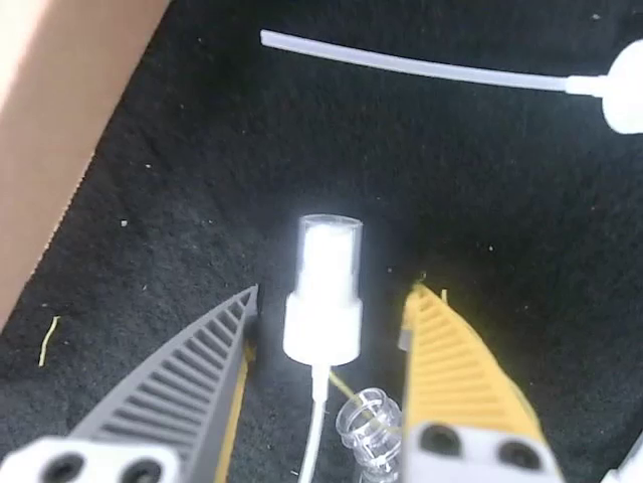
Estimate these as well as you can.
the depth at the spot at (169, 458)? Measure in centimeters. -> The spot at (169, 458) appears at a camera distance of 7.3 centimeters.
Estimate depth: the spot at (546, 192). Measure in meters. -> The spot at (546, 192) appears at a camera distance of 0.144 meters.
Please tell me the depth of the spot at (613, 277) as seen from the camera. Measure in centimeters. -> The spot at (613, 277) sits 14.7 centimeters from the camera.
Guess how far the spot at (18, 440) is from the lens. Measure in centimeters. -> In camera coordinates, the spot at (18, 440) has a depth of 17.3 centimeters.
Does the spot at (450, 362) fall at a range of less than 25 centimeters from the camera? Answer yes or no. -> Yes
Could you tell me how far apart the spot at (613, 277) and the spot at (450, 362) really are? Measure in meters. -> The actual distance between the spot at (613, 277) and the spot at (450, 362) is close to 0.083 meters.
